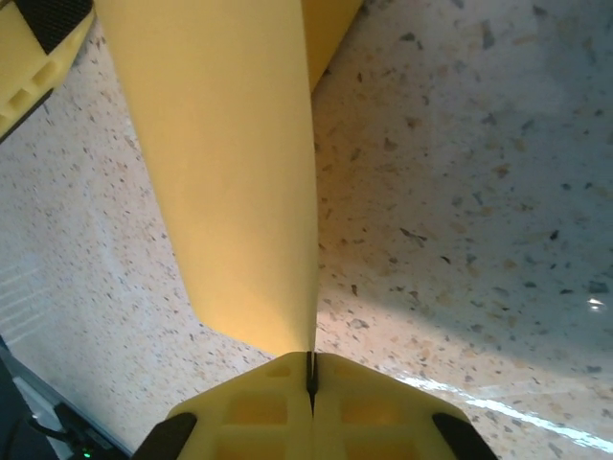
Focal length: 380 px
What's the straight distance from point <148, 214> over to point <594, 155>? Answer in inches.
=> 5.8 in
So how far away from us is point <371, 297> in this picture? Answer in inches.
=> 4.2 in
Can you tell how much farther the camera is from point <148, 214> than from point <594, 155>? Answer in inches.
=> 3.6 in
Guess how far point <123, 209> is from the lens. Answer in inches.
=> 6.6 in
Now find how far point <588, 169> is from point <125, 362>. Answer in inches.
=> 10.6 in
